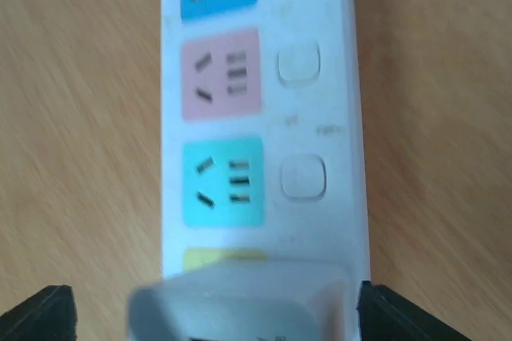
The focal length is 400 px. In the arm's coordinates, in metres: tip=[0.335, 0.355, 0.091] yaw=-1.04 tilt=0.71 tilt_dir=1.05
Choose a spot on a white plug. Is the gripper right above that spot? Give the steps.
White plug: pixel (236, 329)
Going straight down, the gripper lands at: (215, 305)
Gap right in the image ~ 0.006 m
Gap up in the image ~ -0.004 m
Image right, in the arm's axes = (cos(yaw), sin(yaw)) = (cos(-1.04), sin(-1.04)) = (0.506, -0.862)
Image up, in the arm's axes = (-sin(yaw), cos(yaw)) = (0.862, 0.506)
Move = gap right * image right + gap up * image up = 0.006 * (0.506, -0.862) + (-0.004) * (0.862, 0.506) = (0.000, -0.007) m
Goal = tip + move = (0.335, 0.355) + (0.000, -0.007) = (0.335, 0.348) m
Length of the move = sqrt(0.000**2 + (-0.007)**2) = 0.007 m
Lined up (within 0.02 m)? 0.007 < 0.02, so yes
